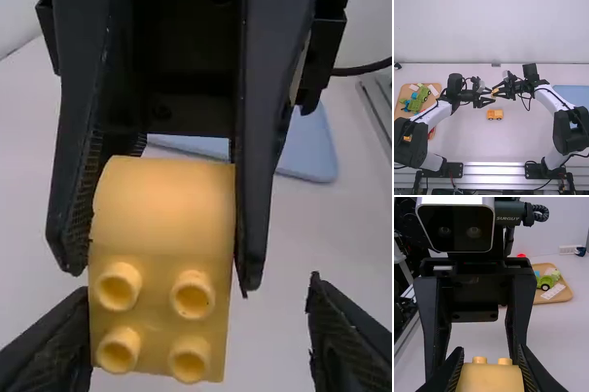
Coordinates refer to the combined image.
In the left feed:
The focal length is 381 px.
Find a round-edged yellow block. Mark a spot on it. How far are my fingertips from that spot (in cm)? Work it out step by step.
Where the fingertips would meet: at (202, 304), depth ≈ 9.5 cm
Round-edged yellow block: at (163, 211), depth ≈ 7.8 cm
Ahead = object depth - fingertip depth = 7.8 - 9.5 = -1.7 cm
Right of the fingertips ≈ -0.8 cm
Down from the fingertips ≈ -2.5 cm
Distance = sqrt(ahead^2 + right^2 + down^2) = sqrt((-1.7)^2 + (-0.8)^2 + (-2.5)^2) = 3.1 cm
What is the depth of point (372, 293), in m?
0.393
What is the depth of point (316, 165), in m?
0.543
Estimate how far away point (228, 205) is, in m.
0.078
